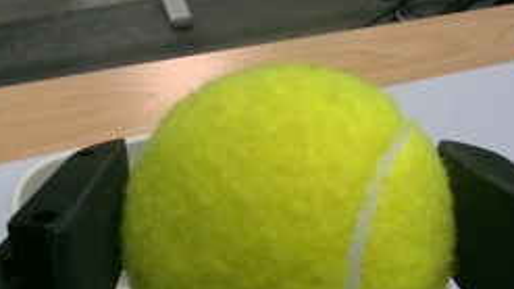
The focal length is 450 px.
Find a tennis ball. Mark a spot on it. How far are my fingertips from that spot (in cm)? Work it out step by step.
Where the fingertips would meet: pixel (271, 190), depth ~ 10.8 cm
Tennis ball: pixel (290, 215), depth ~ 7.5 cm
Forward = object depth - fingertip depth = 7.5 - 10.8 = -3.3 cm
Right of the fingertips ~ 0.2 cm
Down from the fingertips ~ 0.5 cm
Distance = sqrt(forward**2 + right**2 + down**2) = sqrt((-3.3)**2 + 0.2**2 + 0.5**2) = 3.3 cm
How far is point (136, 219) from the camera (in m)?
0.091
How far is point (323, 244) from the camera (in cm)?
7.6
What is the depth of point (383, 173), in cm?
7.9
